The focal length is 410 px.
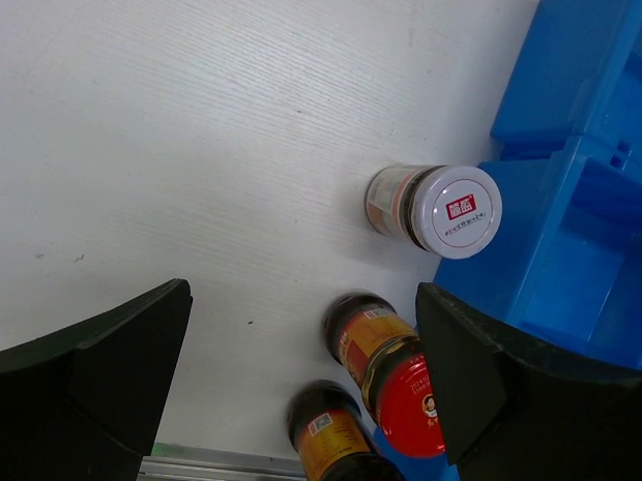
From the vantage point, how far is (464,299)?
0.315 metres

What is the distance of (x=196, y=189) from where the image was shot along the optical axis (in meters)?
0.307

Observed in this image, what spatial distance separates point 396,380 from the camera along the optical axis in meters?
0.227

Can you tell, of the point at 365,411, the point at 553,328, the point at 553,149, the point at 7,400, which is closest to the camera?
the point at 7,400

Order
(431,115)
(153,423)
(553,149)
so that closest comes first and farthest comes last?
(153,423) < (553,149) < (431,115)

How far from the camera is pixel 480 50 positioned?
34.6 cm

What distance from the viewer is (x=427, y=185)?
256mm

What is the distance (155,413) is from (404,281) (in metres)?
0.275

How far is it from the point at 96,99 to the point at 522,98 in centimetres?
32.3

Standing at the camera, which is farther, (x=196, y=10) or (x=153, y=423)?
(x=196, y=10)

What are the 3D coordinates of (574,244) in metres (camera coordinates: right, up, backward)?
(0.252, -0.004, -0.405)

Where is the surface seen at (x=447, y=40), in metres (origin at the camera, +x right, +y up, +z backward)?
(0.105, 0.165, -0.337)

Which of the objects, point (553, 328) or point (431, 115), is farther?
point (553, 328)

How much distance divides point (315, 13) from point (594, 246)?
34.9cm

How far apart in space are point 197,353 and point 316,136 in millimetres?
200

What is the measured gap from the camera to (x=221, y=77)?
29.8 cm

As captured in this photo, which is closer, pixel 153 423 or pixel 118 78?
pixel 153 423

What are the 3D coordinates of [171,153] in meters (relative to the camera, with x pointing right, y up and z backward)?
(-0.110, 0.064, -0.298)

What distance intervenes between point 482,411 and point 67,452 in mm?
87

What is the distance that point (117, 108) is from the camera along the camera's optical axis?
0.931 feet

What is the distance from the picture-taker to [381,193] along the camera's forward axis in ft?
1.018

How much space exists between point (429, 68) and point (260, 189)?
17.2 cm

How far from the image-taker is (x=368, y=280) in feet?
1.169
